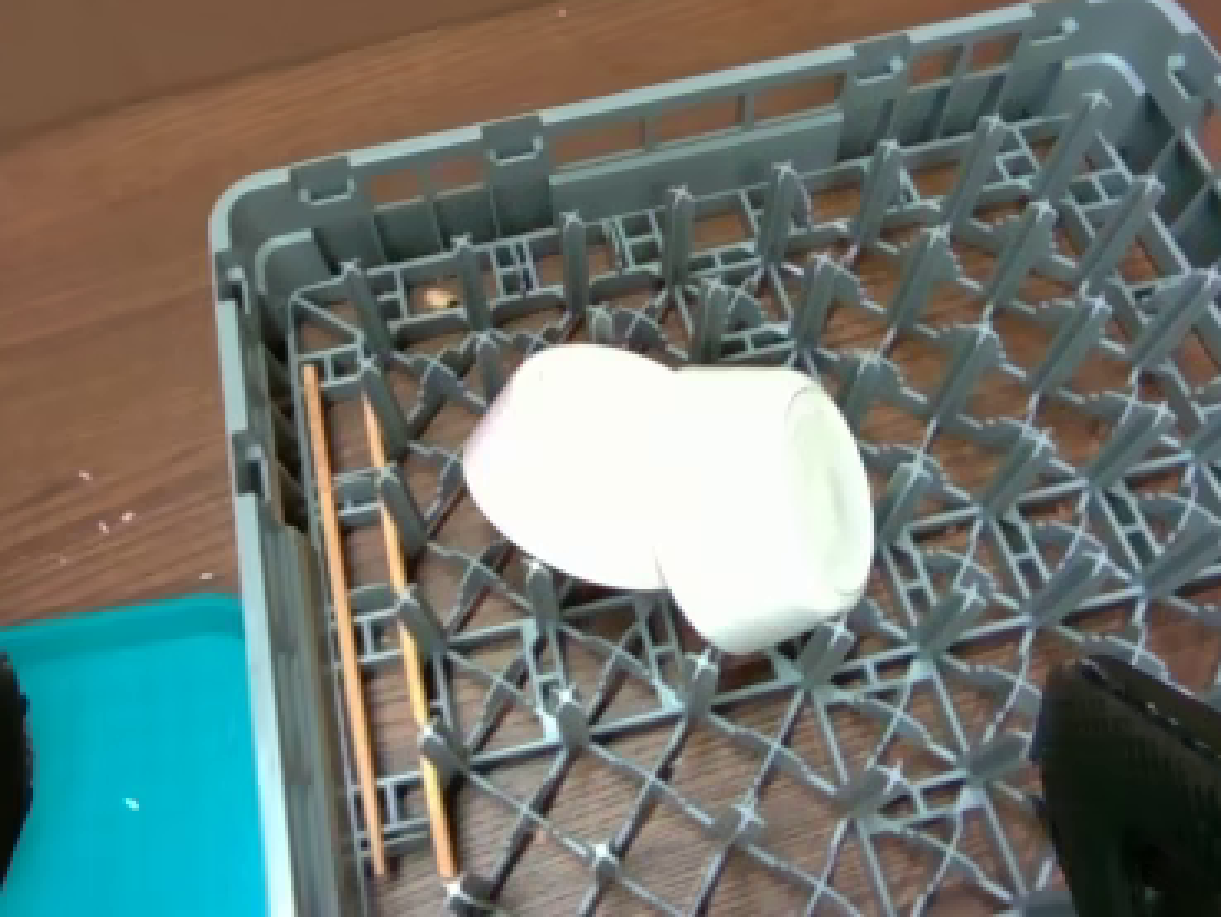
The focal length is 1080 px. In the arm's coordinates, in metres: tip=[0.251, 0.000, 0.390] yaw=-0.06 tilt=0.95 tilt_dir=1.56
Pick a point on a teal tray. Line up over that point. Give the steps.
Teal tray: at (140, 845)
Where the gripper would land: (600, 883)
Offset right in the picture ≈ -0.198 m
Offset up in the picture ≈ 0.012 m
Picture right, in the arm's axes = (cos(yaw), sin(yaw)) = (cos(-0.06), sin(-0.06)) = (0.998, -0.060)
Picture up, in the arm's axes = (-sin(yaw), cos(yaw)) = (0.060, 0.998)
Move = offset right · picture right + offset up · picture up = -0.198 · (0.998, -0.060) + 0.012 · (0.060, 0.998) = (-0.197, 0.024) m
Goal = tip + move = (0.251, 0.000) + (-0.197, 0.024) = (0.054, 0.024) m
Length of the move = √((-0.197)² + 0.024²) = 0.198 m
Already lined up (within 0.02 m)? 0.198 ≥ 0.02, so no
